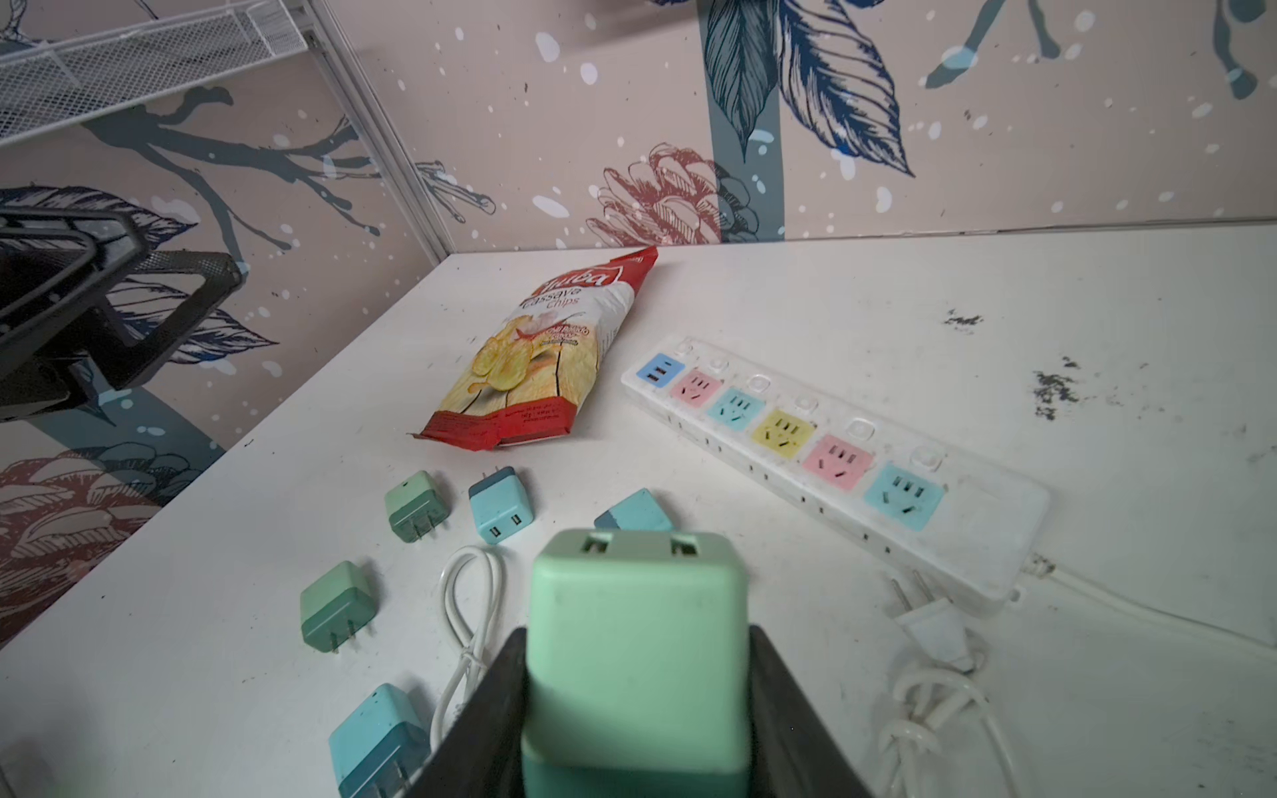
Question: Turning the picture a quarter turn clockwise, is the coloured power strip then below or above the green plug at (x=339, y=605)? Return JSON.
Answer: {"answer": "below"}

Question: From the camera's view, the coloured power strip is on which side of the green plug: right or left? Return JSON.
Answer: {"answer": "right"}

